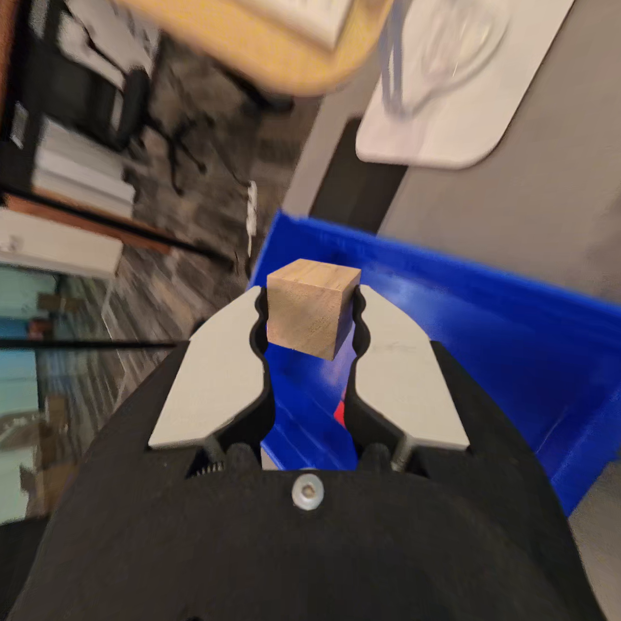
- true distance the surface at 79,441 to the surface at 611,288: 4.960 m
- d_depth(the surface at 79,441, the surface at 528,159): 3.236 m
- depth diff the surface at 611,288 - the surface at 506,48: -0.054 m
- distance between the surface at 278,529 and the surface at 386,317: 0.076 m
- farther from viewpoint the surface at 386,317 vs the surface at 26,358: the surface at 26,358
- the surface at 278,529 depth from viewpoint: 0.044 m
